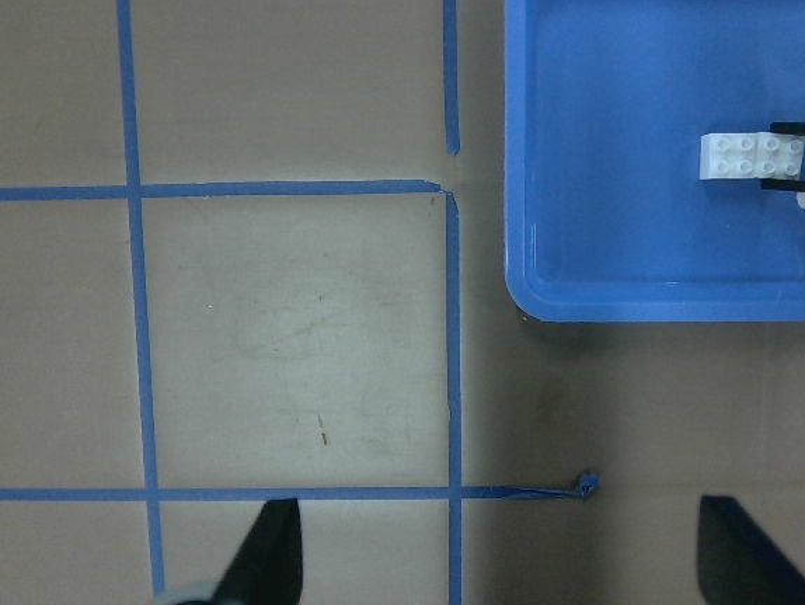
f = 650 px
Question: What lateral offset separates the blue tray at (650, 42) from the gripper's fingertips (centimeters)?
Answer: 12.9 centimeters right.

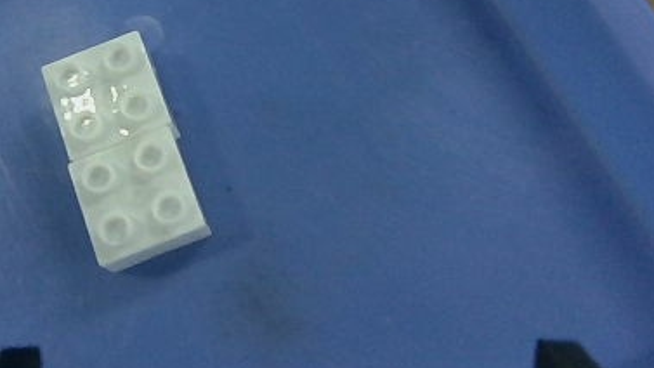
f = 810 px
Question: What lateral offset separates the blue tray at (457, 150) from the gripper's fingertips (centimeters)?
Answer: 6.0 centimeters right.

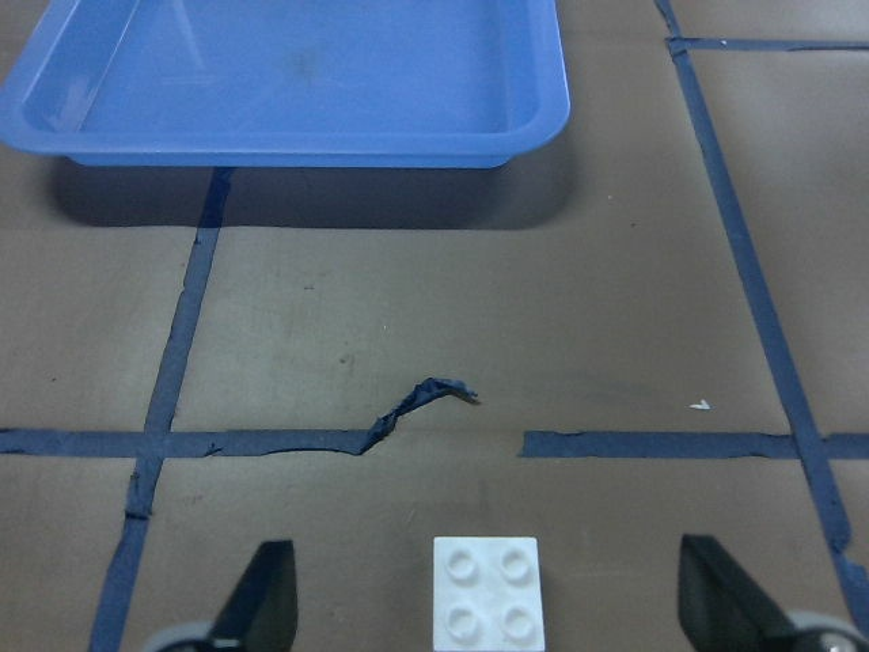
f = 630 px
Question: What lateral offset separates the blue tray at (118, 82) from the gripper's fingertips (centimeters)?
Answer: 18.7 centimeters left.

